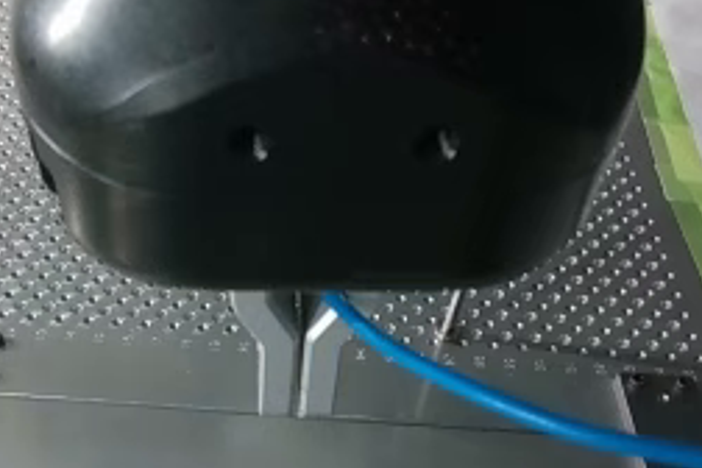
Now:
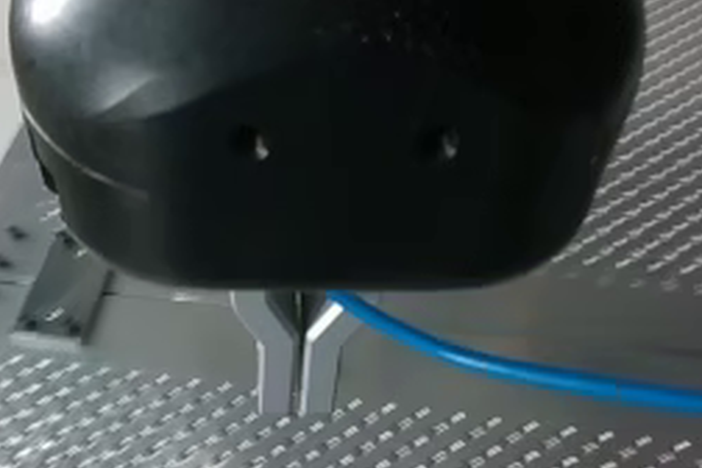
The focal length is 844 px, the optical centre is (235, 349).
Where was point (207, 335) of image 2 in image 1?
out of view
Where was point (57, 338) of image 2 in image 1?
out of view
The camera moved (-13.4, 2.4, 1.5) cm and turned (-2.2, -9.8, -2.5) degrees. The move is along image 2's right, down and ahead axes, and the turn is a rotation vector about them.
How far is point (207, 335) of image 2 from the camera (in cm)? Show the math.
Match in image 1: out of view, so can't triangulate
Depth: about 54.8 cm
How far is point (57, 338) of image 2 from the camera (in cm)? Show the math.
Match in image 1: out of view, so can't triangulate
Depth: about 55.1 cm
